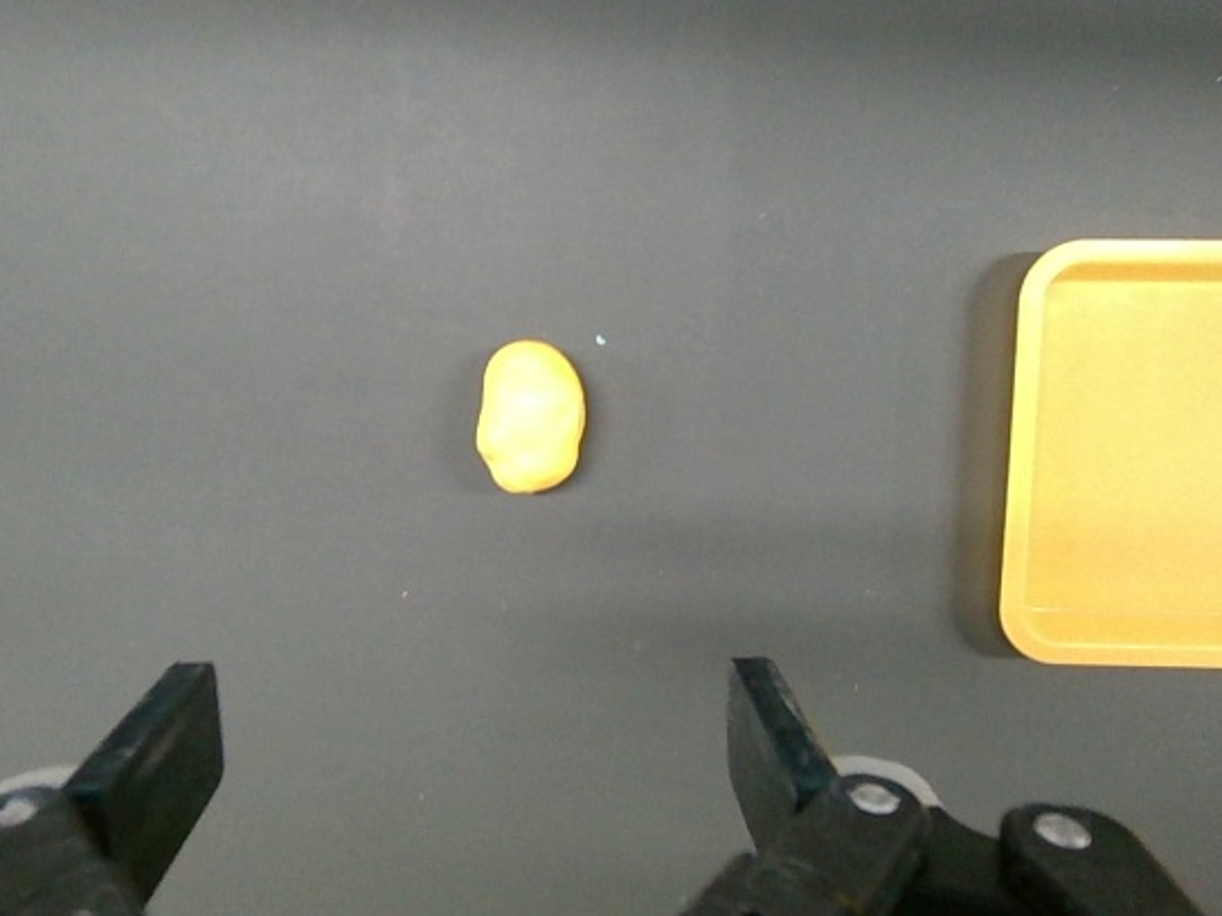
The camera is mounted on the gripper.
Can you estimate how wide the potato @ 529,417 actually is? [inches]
About 2.6 inches

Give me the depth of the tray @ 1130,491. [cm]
About 55.2 centimeters

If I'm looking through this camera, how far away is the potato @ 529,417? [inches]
About 20.5 inches

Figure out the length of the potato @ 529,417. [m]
About 0.094 meters

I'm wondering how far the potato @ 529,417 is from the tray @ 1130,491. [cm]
About 38.8 centimeters

